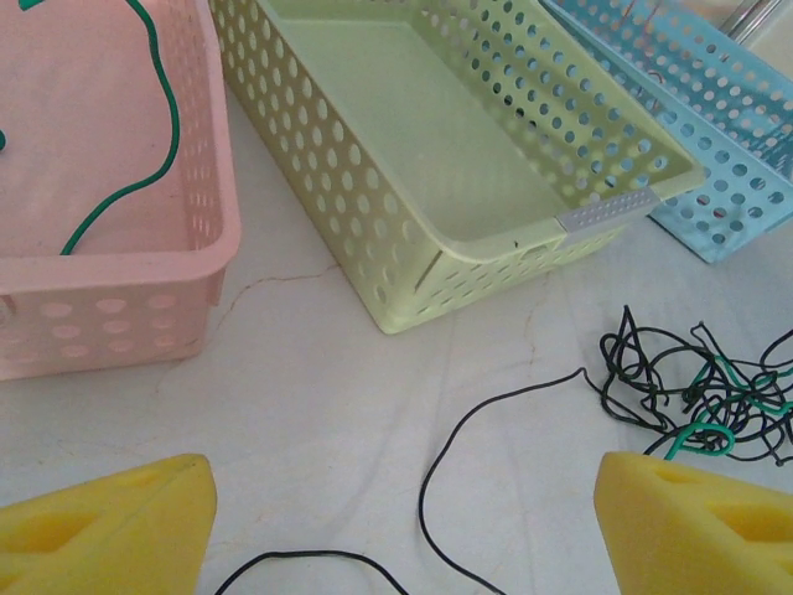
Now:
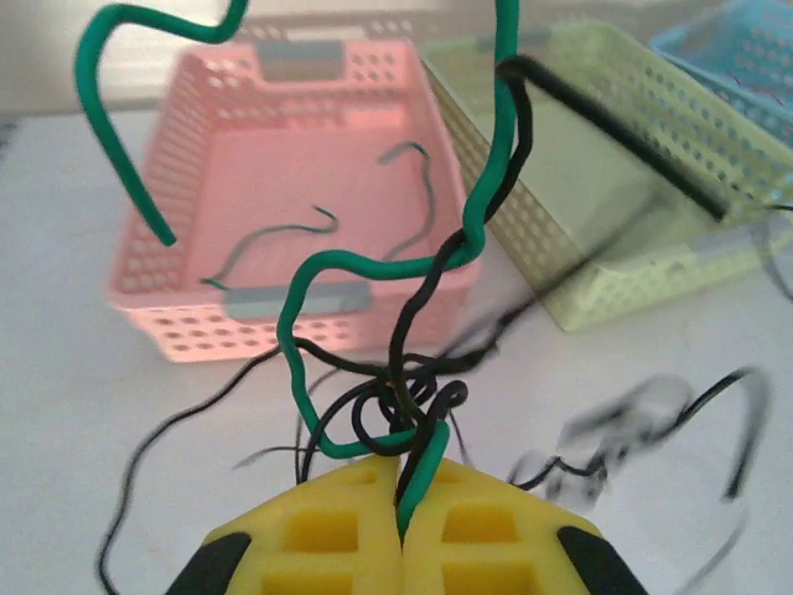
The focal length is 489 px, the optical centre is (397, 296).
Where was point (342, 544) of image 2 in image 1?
on the gripper
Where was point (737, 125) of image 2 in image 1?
[591, 76]
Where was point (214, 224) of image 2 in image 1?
out of view
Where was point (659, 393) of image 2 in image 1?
[503, 416]
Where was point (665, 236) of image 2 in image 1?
[506, 204]
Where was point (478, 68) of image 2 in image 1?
out of view
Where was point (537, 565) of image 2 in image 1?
on the gripper
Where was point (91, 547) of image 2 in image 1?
out of view
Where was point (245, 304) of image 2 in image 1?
out of view
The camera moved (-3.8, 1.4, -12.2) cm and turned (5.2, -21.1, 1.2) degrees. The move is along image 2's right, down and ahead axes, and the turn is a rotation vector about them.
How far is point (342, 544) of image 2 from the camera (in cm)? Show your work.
Match in image 1: it moves with the camera, so can't triangulate
Depth ≈ 7.1 cm
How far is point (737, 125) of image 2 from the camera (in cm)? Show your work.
Match in image 1: (591, 76)
Lens distortion: small
Corrected for the turn = (591, 76) rotated by (-5.2, 21.1, -1.2) degrees = (827, 73)
Disparity in x = 827 - 737 = 90 px
Pixels from centre = 827 - 397 = 430 px
Depth = (focal length × move right - pixels from centre × move ahead) / disparity = (489 × (-3.8) - 430 × (-12.2)) / 90 = (-1858.2 - (-5246)) / 90 = 3387.8 / 90 = 37.6 cm
